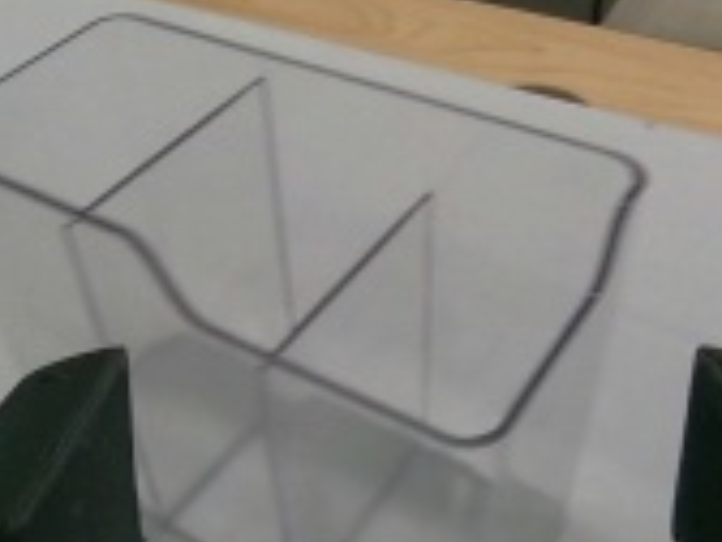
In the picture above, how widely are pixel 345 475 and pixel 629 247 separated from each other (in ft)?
0.540

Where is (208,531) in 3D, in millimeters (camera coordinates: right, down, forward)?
(-38, 65, 229)

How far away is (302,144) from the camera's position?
23.0 cm

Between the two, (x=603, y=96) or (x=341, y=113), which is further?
(x=603, y=96)

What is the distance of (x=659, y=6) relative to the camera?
1.794m

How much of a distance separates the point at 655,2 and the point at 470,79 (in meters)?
1.557

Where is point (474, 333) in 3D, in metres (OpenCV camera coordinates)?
(0.030, 0.017, 0.249)

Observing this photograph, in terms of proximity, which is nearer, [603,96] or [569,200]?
[569,200]

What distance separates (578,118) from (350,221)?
6.07 inches

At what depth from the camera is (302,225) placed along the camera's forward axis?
0.822ft

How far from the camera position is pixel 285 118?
0.227m

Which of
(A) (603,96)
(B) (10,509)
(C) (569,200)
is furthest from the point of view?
(A) (603,96)

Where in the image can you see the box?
(320,406)

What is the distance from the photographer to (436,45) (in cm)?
45.2

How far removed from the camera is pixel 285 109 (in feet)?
0.739

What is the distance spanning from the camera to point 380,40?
45.7cm

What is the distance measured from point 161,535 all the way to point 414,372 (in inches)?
3.33

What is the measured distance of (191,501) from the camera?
22.8cm
